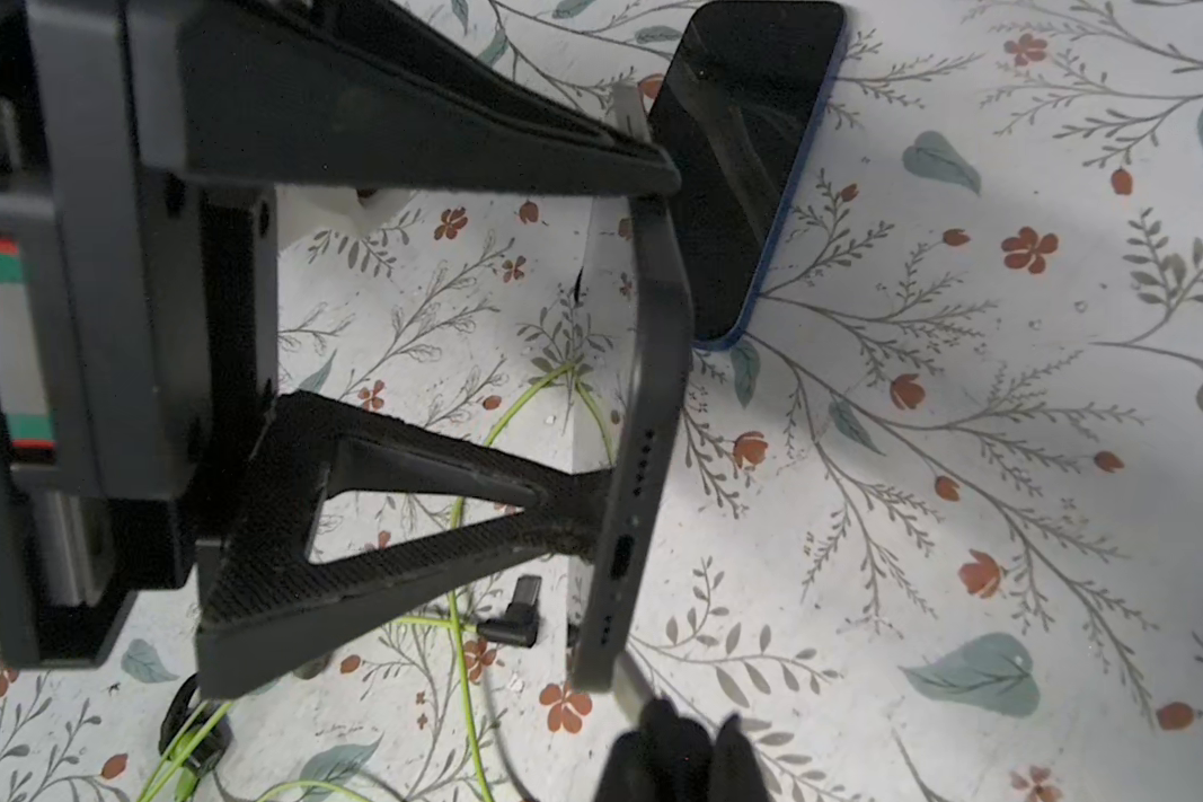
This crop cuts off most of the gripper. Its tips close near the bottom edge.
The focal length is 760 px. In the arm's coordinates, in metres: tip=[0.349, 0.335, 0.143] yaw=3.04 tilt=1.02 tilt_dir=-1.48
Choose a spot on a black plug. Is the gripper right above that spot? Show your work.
Black plug: at (511, 626)
Where the gripper would land: (696, 781)
Offset right in the picture ≈ -0.098 m
Offset up in the picture ≈ 0.046 m
Picture right, in the arm's axes = (cos(yaw), sin(yaw)) = (cos(3.04), sin(3.04)) = (-0.995, 0.101)
Picture up, in the arm's axes = (-sin(yaw), cos(yaw)) = (-0.101, -0.995)
Move = offset right × picture right + offset up × picture up = -0.098 × (-0.995, 0.101) + 0.046 × (-0.101, -0.995) = (0.093, -0.056) m
Target = tip + move = (0.349, 0.335) + (0.093, -0.056) = (0.442, 0.279) m
Length of the move = √(0.093² + (-0.056)²) = 0.109 m
Lined up (within 0.02 m)? 0.109 ≥ 0.02, so no
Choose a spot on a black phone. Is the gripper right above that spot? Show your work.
Black phone: at (736, 109)
Where the gripper would land: (696, 781)
Offset right in the picture ≈ -0.018 m (measured in the arm's xy plane; from this camera angle, the point appears right of the landing spot)
Offset up in the picture ≈ 0.222 m
Picture right, in the arm's axes = (cos(yaw), sin(yaw)) = (cos(3.04), sin(3.04)) = (-0.995, 0.101)
Picture up, in the arm's axes = (-sin(yaw), cos(yaw)) = (-0.101, -0.995)
Move = offset right × picture right + offset up × picture up = -0.018 × (-0.995, 0.101) + 0.222 × (-0.101, -0.995) = (-0.005, -0.223) m
Target = tip + move = (0.349, 0.335) + (-0.005, -0.223) = (0.344, 0.112) m
Length of the move = √((-0.005)² + (-0.223)²) = 0.223 m
Lined up (within 0.02 m)? 0.223 ≥ 0.02, so no
